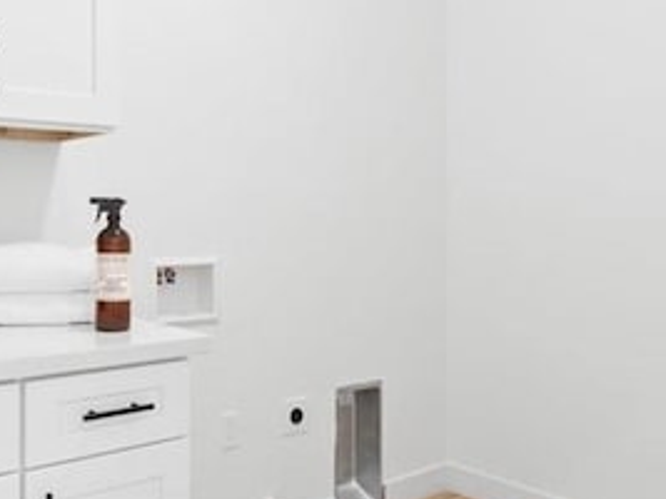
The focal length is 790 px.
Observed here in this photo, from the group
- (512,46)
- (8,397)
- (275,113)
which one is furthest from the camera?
(512,46)

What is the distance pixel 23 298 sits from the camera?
5.71 feet

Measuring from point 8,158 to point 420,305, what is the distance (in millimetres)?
1784

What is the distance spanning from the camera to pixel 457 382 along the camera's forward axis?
334 cm

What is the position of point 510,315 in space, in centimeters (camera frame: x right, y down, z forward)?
(64, 25, 318)

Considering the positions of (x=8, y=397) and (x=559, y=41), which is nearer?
(x=8, y=397)

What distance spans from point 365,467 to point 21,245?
1.70 metres

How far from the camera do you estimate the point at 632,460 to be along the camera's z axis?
113 inches

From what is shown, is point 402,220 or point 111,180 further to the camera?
point 402,220

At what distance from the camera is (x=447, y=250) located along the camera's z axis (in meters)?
3.35

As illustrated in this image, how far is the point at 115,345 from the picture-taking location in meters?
1.53

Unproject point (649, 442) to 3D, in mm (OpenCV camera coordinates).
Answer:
(1002, 628, 2831)

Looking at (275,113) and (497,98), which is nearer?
(275,113)

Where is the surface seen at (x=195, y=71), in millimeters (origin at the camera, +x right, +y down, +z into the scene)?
(-431, -555, 2407)

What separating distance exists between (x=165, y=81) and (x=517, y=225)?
4.88ft

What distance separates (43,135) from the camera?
6.51 feet

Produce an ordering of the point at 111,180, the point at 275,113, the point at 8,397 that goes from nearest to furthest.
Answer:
the point at 8,397 → the point at 111,180 → the point at 275,113

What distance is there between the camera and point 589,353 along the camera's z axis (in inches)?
117

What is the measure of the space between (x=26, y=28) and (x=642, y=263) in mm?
2110

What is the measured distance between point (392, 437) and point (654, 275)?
1.07 meters

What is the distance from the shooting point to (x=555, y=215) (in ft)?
9.97

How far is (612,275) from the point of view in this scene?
291 cm

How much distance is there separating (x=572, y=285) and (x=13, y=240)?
196cm
